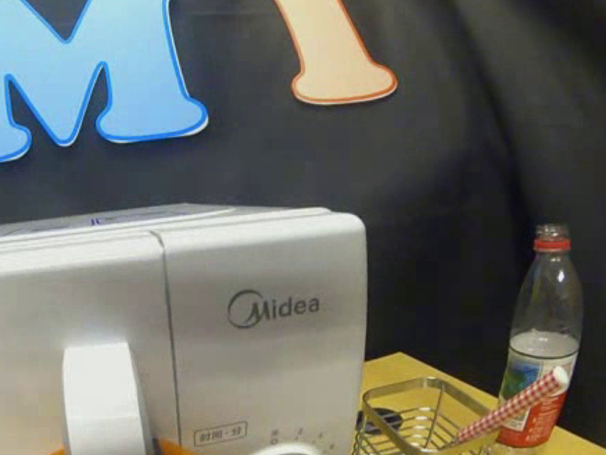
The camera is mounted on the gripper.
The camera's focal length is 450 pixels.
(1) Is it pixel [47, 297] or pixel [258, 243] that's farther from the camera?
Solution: Pixel [258, 243] is deeper.
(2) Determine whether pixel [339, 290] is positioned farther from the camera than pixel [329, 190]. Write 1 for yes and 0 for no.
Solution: 0
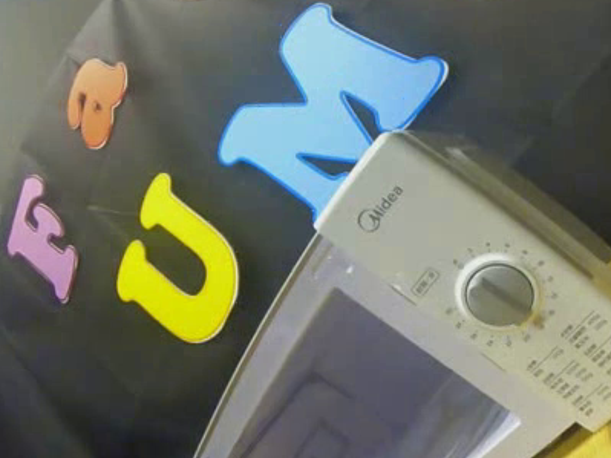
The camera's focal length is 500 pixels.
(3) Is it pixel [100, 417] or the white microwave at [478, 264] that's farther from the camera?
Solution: Pixel [100, 417] is deeper.
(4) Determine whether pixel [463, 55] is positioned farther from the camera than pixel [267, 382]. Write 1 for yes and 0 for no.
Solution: 1
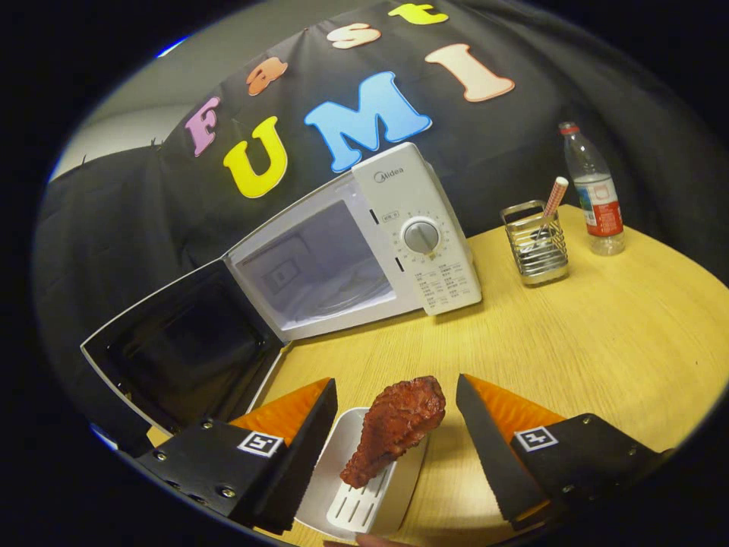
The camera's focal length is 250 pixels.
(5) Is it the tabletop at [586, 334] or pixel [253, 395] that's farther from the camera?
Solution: Pixel [253, 395] is deeper.
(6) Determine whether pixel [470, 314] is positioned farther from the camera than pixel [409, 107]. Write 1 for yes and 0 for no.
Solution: 0
